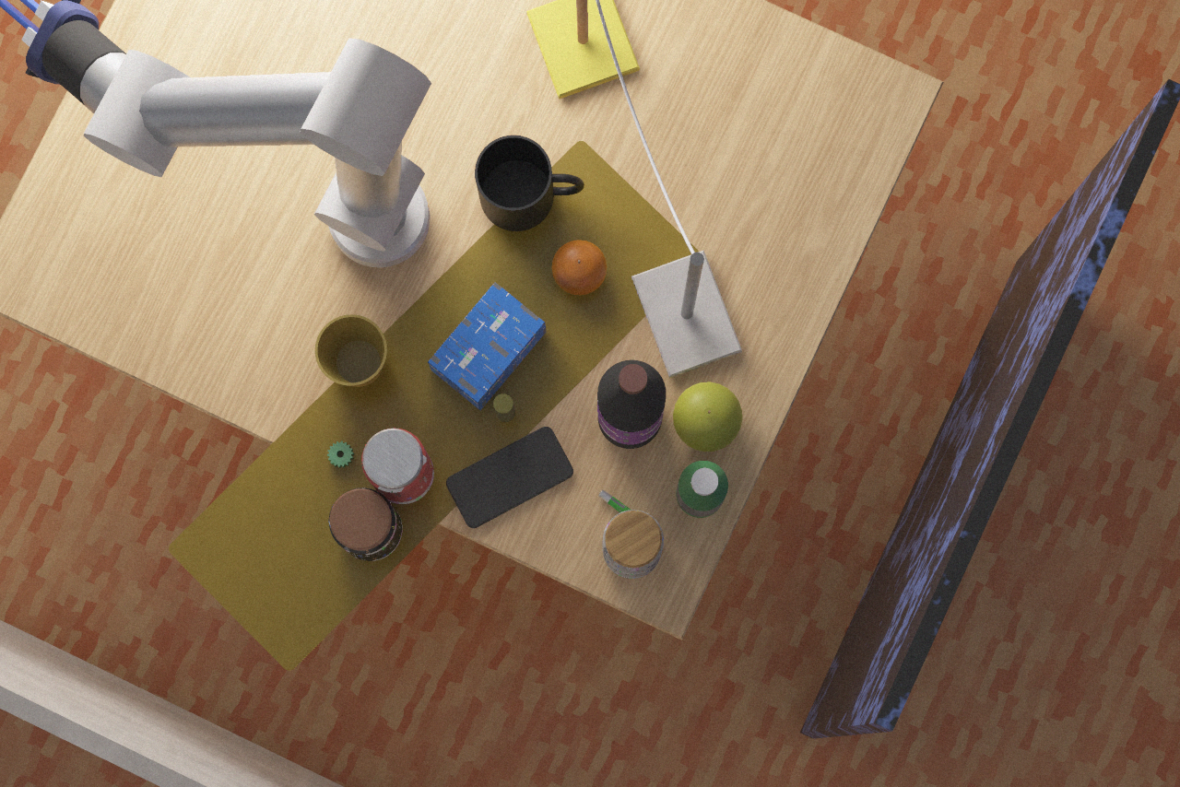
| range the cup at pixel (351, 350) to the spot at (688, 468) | 0.4m |
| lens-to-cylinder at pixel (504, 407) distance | 2.8m |
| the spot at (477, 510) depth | 2.9m |
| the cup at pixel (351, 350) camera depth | 2.9m |
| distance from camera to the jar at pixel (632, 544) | 2.7m |
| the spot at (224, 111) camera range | 2.4m |
